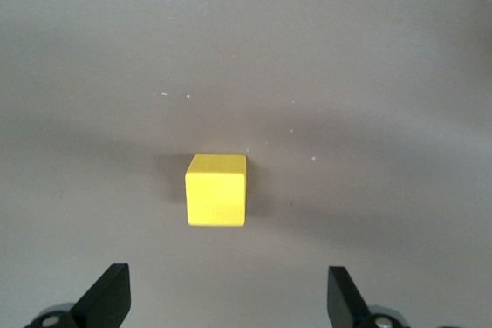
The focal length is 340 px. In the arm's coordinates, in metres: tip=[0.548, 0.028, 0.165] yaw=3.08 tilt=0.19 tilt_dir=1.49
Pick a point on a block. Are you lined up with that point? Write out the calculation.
Block: pixel (216, 190)
Where the gripper would land: (239, 178)
Offset right in the picture ≈ -0.019 m
Offset up in the picture ≈ -0.010 m
Picture right, in the arm's axes = (cos(yaw), sin(yaw)) = (cos(3.08), sin(3.08)) = (-0.998, 0.062)
Picture up, in the arm's axes = (-sin(yaw), cos(yaw)) = (-0.062, -0.998)
Move = offset right * picture right + offset up * picture up = -0.019 * (-0.998, 0.062) + (-0.010) * (-0.062, -0.998) = (0.020, 0.009) m
New position = tip + move = (0.548, 0.028) + (0.020, 0.009) = (0.568, 0.037) m
Length of the move = sqrt(0.020^2 + 0.009^2) = 0.022 m
Lined up (within 0.02 m)? 0.022 >= 0.02, so no
